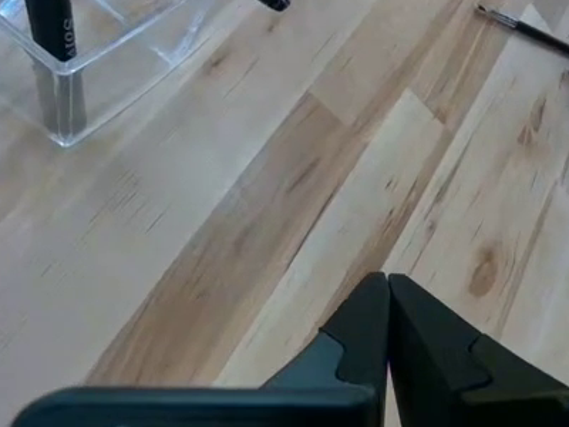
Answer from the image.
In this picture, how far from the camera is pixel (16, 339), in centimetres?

17.8 centimetres

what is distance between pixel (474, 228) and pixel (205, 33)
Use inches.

7.3 inches

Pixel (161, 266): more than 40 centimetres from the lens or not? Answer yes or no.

No

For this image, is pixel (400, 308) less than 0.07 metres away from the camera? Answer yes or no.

No

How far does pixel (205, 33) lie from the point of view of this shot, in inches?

8.7 inches

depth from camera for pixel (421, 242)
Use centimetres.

25.3 centimetres

